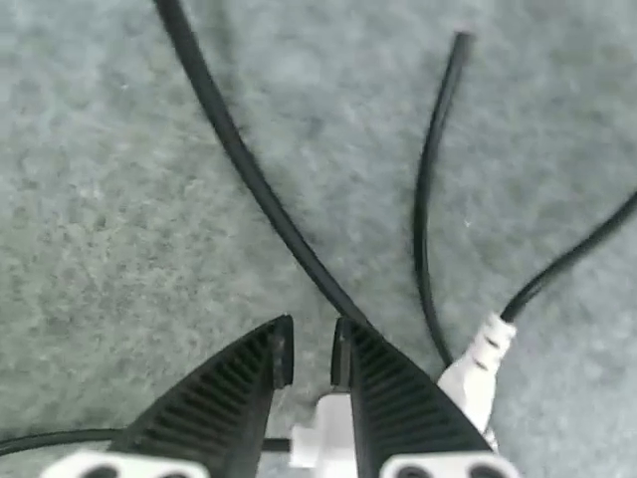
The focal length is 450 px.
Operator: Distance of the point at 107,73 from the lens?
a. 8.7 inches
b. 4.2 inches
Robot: b
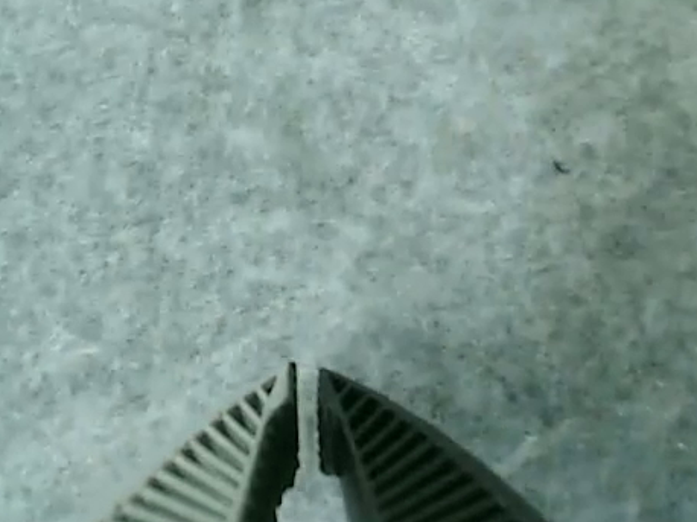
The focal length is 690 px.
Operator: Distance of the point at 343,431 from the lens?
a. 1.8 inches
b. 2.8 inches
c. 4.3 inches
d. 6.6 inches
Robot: c
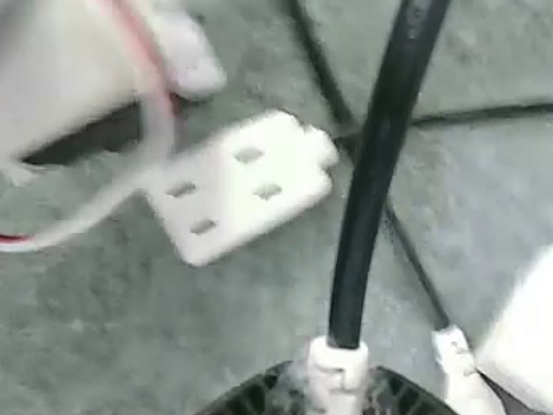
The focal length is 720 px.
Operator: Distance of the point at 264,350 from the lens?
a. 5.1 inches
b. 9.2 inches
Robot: b
